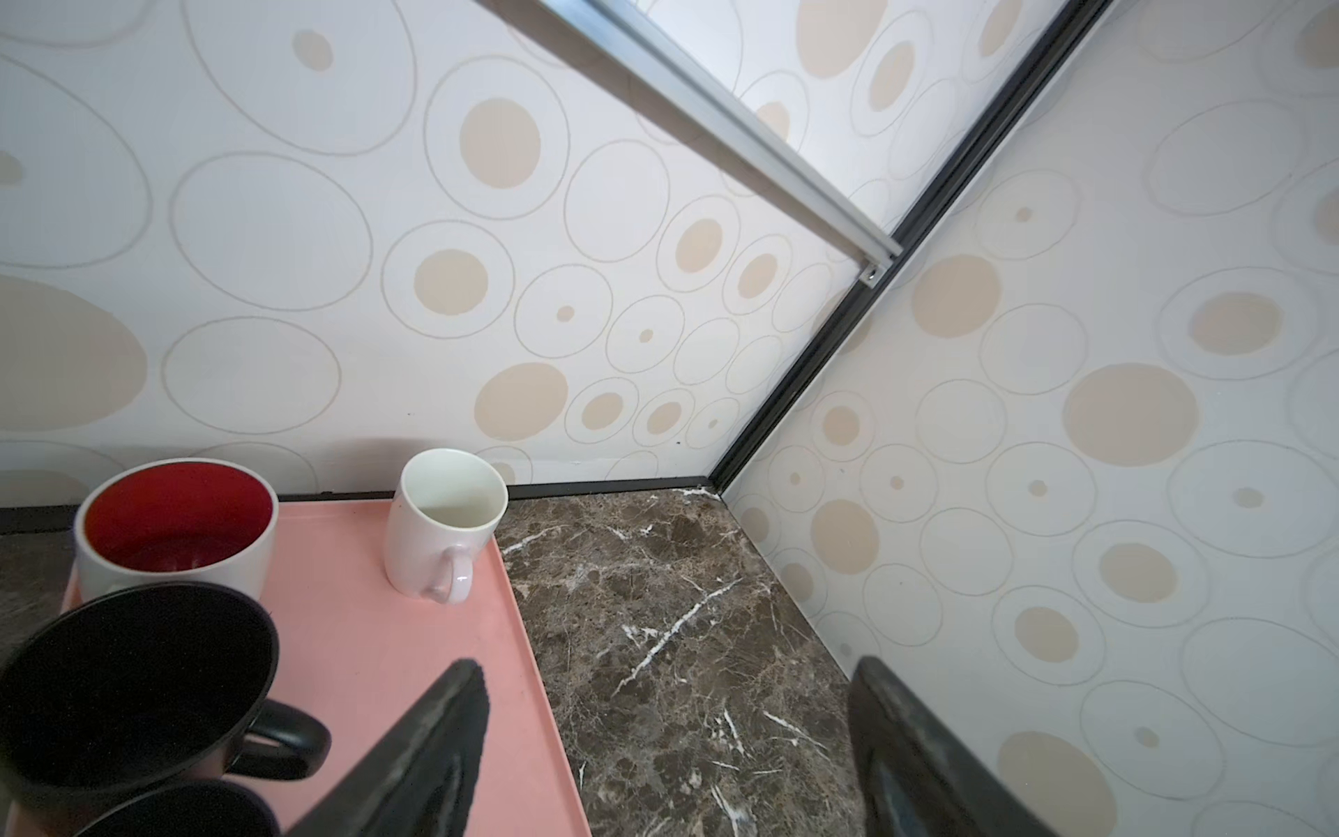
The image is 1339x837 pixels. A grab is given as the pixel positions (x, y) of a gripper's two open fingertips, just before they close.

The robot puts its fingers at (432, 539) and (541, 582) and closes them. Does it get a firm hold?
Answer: No

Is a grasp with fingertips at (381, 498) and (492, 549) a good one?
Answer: Yes

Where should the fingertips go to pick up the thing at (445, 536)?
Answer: [[382, 498], [494, 545]]

